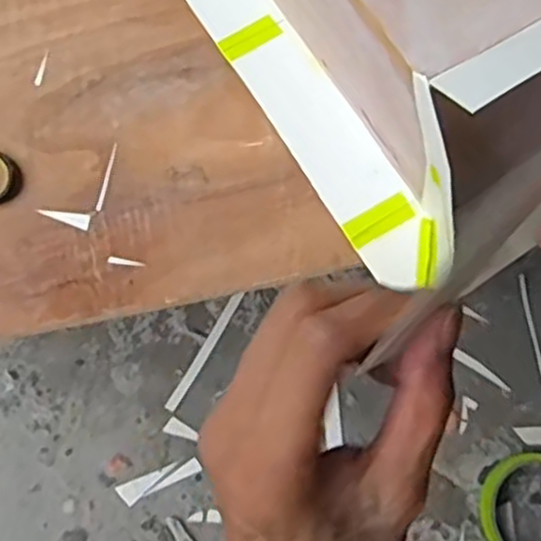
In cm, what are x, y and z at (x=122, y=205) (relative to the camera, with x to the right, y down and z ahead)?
(-9.0, -4.2, 45.9)

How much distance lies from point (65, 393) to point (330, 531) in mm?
472

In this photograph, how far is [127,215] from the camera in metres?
0.46

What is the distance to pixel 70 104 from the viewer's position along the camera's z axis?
0.47m

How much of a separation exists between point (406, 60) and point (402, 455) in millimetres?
169

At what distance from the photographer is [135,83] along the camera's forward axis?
0.47 meters

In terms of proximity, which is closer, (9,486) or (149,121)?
(149,121)

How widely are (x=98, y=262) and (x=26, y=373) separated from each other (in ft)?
0.90

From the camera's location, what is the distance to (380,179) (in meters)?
0.45

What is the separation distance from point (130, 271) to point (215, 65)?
143 millimetres

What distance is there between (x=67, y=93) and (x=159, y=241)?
0.12 m

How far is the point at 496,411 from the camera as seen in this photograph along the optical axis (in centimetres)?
64.9

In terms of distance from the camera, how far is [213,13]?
478 millimetres

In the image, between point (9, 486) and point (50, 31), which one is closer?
point (50, 31)

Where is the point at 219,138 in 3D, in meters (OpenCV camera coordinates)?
(-0.032, -0.085, 0.462)

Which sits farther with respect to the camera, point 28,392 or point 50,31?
point 28,392

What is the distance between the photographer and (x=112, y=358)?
0.68 meters

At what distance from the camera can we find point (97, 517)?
25.84 inches

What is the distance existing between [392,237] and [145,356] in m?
0.32

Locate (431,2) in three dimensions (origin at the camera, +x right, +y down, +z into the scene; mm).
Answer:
(75, -126, 323)

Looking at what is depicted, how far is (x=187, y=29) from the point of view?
477 mm
